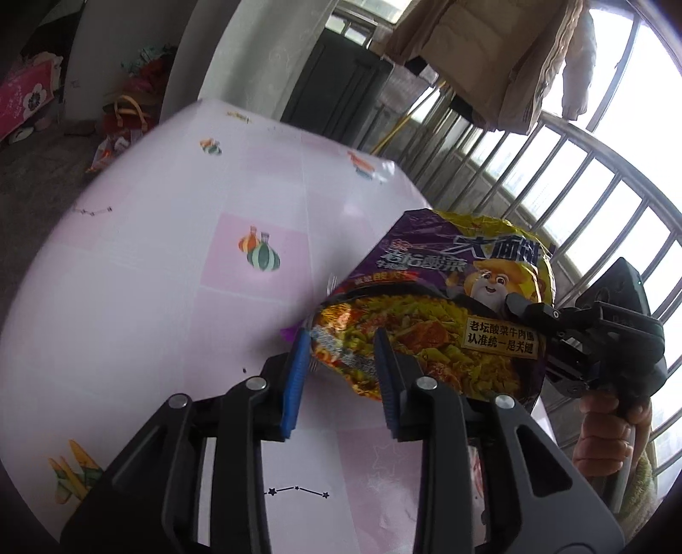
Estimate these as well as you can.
What is the depth value of the pink patterned table at (170, 255)?
A. 9.0 cm B. 4.6 cm C. 17.8 cm
C.
checking depth order, point (208, 174) or point (150, 307) nearer the camera?
A. point (150, 307) B. point (208, 174)
A.
Which of these is closer to the viewer: point (191, 227) or point (440, 101)?
A. point (440, 101) B. point (191, 227)
B.
closer to camera: point (221, 160) or point (451, 341)?
A. point (221, 160) B. point (451, 341)
B.
